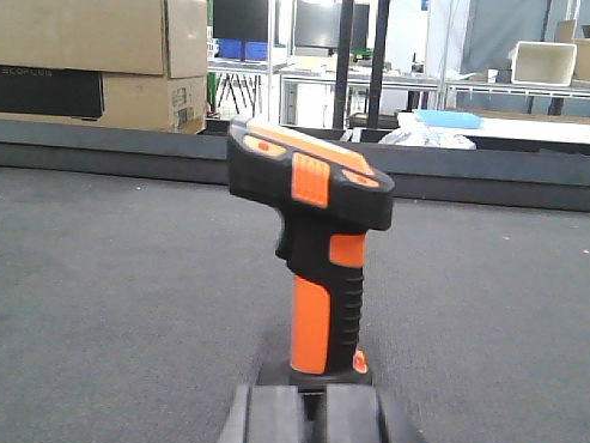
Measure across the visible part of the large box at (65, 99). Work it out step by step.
True span ≈ 8.4 cm
Edges: (65, 122), (67, 71)
Span in the image = √((67 - 65)² + (122 - 71)²) = 51 px
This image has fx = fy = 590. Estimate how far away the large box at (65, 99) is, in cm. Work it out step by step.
Depth = focal length · true span / span in the image = 590 · 8.4 / 51 = 97.2 cm
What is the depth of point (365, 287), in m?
0.60
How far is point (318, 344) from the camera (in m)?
0.37
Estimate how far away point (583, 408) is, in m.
0.42
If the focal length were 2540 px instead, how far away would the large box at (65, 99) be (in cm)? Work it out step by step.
Depth = focal length · true span / span in the image = 2540 · 8.4 / 51 = 418.4 cm
